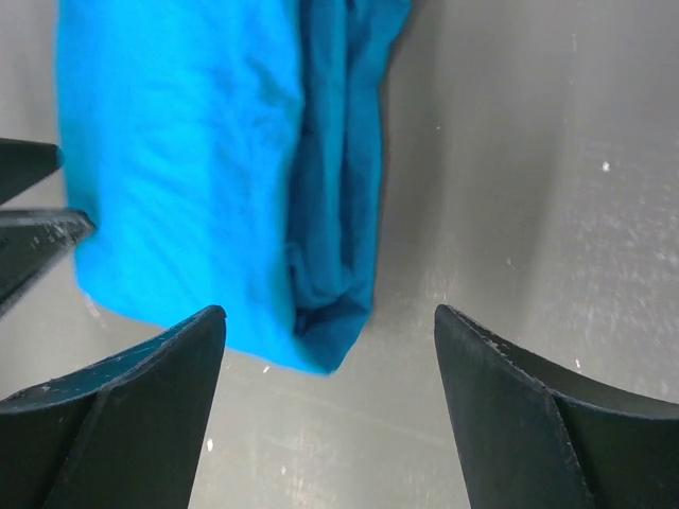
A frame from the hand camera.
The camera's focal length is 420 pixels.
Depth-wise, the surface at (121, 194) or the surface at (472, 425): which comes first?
the surface at (472, 425)
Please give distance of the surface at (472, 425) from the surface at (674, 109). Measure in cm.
13.4 cm
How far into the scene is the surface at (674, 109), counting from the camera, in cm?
14.7 cm
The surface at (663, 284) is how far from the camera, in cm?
16.0 cm
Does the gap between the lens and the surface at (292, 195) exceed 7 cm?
yep
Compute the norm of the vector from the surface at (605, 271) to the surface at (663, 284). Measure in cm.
2.0 cm
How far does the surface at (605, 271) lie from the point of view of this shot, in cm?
16.7 cm
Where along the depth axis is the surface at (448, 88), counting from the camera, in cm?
17.6 cm
